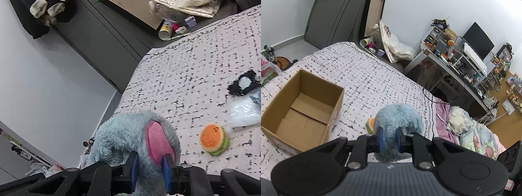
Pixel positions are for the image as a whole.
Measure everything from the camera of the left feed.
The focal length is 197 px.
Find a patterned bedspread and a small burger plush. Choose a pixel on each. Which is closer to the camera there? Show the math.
Patterned bedspread: at (198, 63), depth ~ 55.0 cm
Small burger plush: at (214, 139), depth ~ 31.8 cm
Comparison: 31.8 < 55.0
Closer: small burger plush
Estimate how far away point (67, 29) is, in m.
1.48
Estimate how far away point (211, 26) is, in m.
0.62
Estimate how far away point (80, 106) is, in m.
1.60
